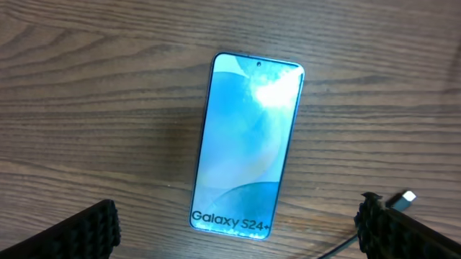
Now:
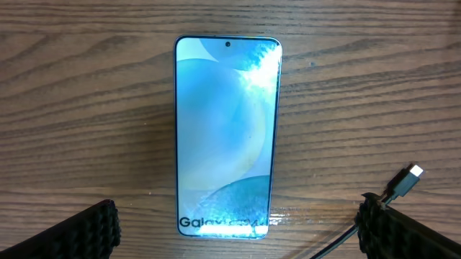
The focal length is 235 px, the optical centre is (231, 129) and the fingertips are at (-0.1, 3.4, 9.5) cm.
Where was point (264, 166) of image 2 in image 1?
[275, 174]
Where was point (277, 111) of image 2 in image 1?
[293, 127]
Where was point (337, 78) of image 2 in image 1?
[347, 105]
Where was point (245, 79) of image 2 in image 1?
[268, 96]
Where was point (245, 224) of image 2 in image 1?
[250, 225]
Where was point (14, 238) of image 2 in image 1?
[40, 210]
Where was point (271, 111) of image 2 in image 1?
[287, 126]
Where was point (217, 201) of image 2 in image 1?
[228, 199]
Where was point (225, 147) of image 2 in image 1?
[243, 153]
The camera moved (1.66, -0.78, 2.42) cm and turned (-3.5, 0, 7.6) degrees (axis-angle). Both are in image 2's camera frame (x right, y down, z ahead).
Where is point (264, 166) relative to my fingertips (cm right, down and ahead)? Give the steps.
Same point in image 1: (275, 174)
Lens distortion: small
Corrected for the turn = (275, 174) rotated by (3.5, 0, -7.6) degrees = (279, 153)
Disparity in x = 279 - 264 = 15 px
Pixels from centre = 279 - 231 = 48 px
Depth = (focal length · move right - pixels from centre · move ahead) / disparity = (235 · 1.66 - 48 · 2.42) / 15 = (390.1 - 116.16) / 15 = 273.94 / 15 = 18.3 cm
Right of the camera = (x - centre x) · depth / focal length = (264 - 231) · 18.3 / 235 = 2.6 cm
Down from the camera = (y - centre y) · depth / focal length = (166 - 129) · 18.3 / 235 = 2.9 cm
From the fingertips = (right, down, depth) - fingertips = (2.6, 2.9, 18.3) - (-0.1, 3.4, 9.5) = (2.7, -0.5, 8.8) cm
Is that point where the fingertips would close? no
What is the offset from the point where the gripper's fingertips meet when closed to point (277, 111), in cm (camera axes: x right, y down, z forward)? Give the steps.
Same point in image 1: (293, 127)
Lens distortion: small
Corrected for the turn = (293, 127) rotated by (3.5, 0, -7.6) degrees = (291, 104)
Disparity in x = 291 - 277 = 14 px
Pixels from centre = 291 - 231 = 60 px
Depth = (focal length · move right - pixels from centre · move ahead) / disparity = (235 · 1.66 - 60 · 2.42) / 14 = (390.1 - 145.2) / 14 = 244.9 / 14 = 17.5 cm
Right of the camera = (x - centre x) · depth / focal length = (277 - 231) · 17.5 / 235 = 3.4 cm
Down from the camera = (y - centre y) · depth / focal length = (111 - 129) · 17.5 / 235 = -1.3 cm
From the fingertips = (right, down, depth) - fingertips = (3.4, -1.3, 17.5) - (-0.1, 3.4, 9.5) = (3.5, -4.7, 8.0) cm
Is that point where the fingertips would close? no
